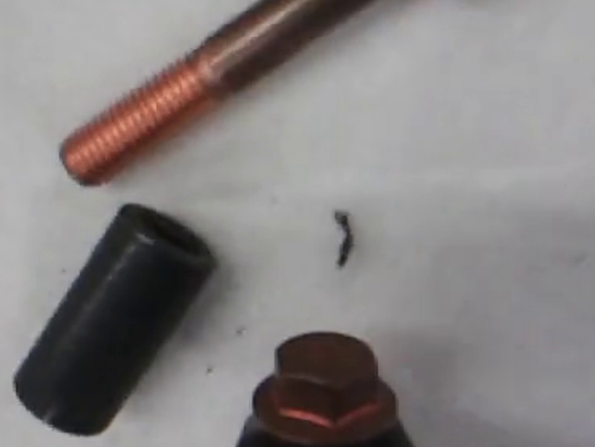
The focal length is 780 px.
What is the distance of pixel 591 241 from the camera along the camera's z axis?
0.130 metres

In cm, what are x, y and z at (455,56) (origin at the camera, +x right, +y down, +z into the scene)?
(2.6, -2.7, 12.7)

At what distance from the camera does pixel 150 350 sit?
0.126m

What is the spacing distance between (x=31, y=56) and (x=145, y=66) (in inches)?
0.77

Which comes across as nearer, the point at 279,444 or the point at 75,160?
the point at 279,444

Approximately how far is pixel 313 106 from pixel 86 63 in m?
0.039

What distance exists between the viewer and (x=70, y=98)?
5.28 inches

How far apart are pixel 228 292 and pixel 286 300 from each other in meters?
0.010

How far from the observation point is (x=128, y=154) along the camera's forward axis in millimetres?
126

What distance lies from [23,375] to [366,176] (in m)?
0.065

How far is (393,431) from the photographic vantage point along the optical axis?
0.331 feet

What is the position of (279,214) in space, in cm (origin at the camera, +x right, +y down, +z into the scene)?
(-0.3, -0.1, 13.4)

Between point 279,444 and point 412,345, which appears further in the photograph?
point 412,345

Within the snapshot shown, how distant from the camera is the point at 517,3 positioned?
0.125 meters

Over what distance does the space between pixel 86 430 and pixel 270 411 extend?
0.039 meters

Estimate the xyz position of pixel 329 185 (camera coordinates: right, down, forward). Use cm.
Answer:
(0.5, -0.6, 13.2)

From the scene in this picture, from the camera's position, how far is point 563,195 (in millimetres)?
129

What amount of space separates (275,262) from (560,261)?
1.90 inches

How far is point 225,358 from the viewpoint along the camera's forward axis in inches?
5.44

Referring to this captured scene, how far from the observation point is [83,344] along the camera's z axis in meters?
0.125

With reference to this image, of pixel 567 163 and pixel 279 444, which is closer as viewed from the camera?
pixel 279 444
